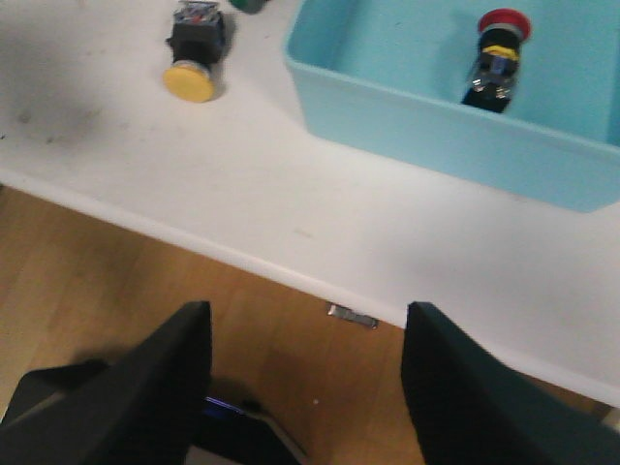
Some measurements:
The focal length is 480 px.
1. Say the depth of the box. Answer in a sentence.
The box appears at a camera distance of 38.8 centimetres.
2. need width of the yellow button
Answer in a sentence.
In reality, the yellow button is 3.9 centimetres wide.
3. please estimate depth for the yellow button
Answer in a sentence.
In camera coordinates, the yellow button has a depth of 36.7 centimetres.
